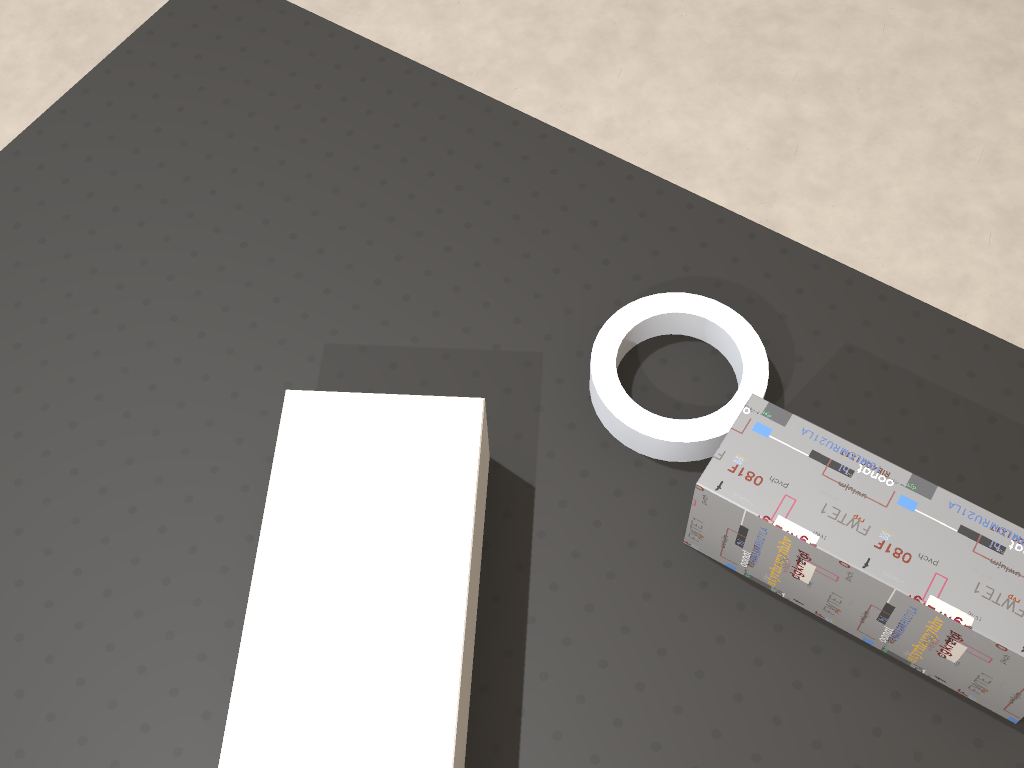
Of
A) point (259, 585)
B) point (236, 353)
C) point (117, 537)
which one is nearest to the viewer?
point (259, 585)

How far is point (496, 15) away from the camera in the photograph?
6.963ft

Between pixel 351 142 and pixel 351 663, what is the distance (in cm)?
41.0

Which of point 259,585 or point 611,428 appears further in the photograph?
point 611,428

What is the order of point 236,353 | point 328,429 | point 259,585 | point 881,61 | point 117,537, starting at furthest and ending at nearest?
point 881,61 > point 236,353 > point 117,537 > point 328,429 > point 259,585

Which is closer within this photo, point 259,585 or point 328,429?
point 259,585

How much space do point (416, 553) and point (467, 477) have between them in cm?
5.1

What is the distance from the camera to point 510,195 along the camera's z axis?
88.3 centimetres

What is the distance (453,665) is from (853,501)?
0.730 feet

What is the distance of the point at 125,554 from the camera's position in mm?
750

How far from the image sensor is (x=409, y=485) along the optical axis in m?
0.692

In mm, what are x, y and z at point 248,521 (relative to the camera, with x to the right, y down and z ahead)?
(-154, 80, 759)

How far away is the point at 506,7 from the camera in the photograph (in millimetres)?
2132

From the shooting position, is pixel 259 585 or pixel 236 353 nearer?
pixel 259 585

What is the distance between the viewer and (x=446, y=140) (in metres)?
0.910

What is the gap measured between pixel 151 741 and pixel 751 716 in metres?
0.320

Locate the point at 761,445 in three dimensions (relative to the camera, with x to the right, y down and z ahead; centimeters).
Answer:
(13.3, 3.3, 69.3)

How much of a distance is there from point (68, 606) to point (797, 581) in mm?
406

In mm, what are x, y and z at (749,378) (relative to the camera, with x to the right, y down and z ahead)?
(141, -3, 774)

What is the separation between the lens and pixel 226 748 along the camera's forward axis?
62.0 centimetres

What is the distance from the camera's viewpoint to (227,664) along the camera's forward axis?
71.4cm

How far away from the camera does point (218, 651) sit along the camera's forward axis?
0.718m

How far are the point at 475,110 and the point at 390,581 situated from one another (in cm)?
39.6
